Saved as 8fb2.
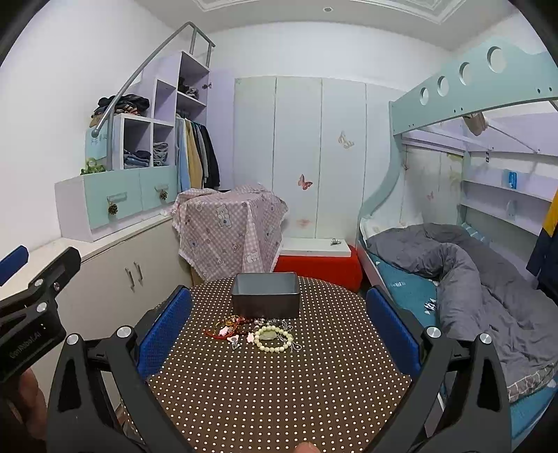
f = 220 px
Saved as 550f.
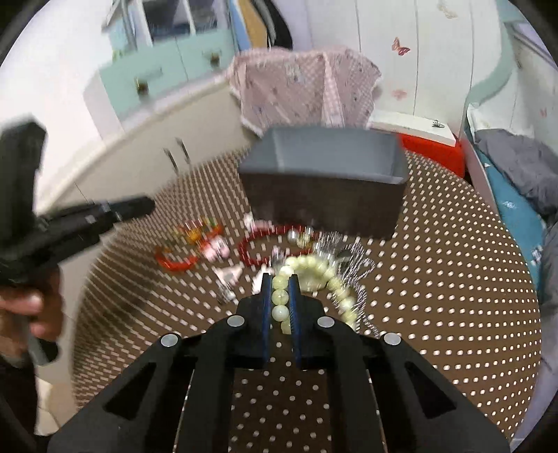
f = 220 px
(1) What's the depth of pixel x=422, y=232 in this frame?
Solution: Around 0.18 m.
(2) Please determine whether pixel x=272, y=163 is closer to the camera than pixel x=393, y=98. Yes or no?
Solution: yes
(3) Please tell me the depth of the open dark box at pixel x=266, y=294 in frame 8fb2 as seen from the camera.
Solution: It's roughly 0.42 m from the lens.
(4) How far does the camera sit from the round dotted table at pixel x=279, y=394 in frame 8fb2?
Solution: The round dotted table at pixel x=279, y=394 in frame 8fb2 sits about 0.26 m away.
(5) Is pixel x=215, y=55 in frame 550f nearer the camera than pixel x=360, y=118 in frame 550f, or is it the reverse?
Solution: Pixel x=215, y=55 in frame 550f sits closer.
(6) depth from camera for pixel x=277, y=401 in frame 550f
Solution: Looks like 0.11 m.
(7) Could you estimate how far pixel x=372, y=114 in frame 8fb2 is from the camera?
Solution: That's 1.55 m.
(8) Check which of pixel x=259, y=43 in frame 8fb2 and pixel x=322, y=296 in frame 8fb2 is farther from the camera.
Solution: Pixel x=259, y=43 in frame 8fb2 lies farther out.
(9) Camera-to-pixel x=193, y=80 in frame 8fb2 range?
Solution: About 1.52 m.
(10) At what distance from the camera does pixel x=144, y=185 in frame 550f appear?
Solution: Close to 0.66 m.
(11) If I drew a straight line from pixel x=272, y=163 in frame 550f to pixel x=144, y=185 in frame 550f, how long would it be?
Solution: Close to 0.63 m.
